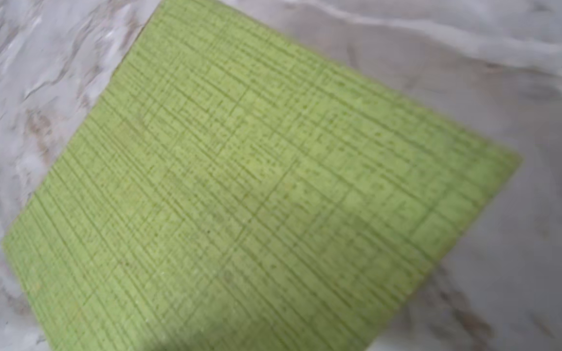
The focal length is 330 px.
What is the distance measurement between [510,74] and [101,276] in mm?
185

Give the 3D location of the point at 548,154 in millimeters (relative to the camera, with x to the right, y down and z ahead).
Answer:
(104, -6, 149)

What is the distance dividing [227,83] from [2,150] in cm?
28.1

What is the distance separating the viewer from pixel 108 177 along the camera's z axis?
11.5cm

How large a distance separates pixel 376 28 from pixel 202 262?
6.03 inches

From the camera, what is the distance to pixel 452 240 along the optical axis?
0.078 metres

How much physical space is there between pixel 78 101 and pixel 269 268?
244 millimetres

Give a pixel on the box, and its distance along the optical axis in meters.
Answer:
[251, 201], 0.095 meters

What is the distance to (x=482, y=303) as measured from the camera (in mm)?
138

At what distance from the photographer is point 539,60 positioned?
161 mm

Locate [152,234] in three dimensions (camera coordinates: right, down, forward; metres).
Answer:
(-0.043, 0.018, 0.101)

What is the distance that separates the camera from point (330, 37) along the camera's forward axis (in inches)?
7.74

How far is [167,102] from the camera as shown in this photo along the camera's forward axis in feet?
0.383

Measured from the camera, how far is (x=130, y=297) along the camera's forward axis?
0.316ft

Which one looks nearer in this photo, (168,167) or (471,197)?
(471,197)

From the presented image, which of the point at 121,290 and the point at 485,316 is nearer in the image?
the point at 121,290

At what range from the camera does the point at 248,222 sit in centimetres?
9.3

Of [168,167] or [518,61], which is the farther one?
[518,61]
